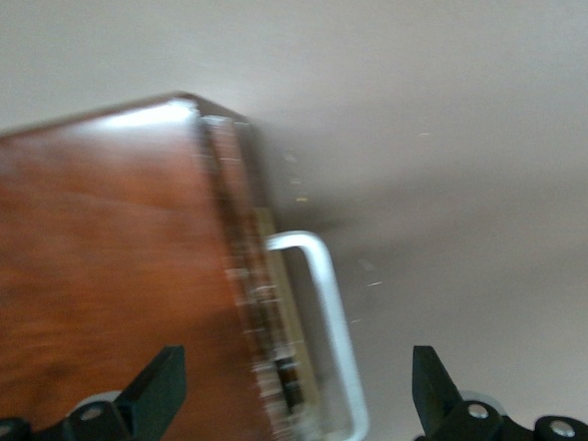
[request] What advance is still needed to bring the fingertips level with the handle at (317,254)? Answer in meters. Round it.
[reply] 0.13 m
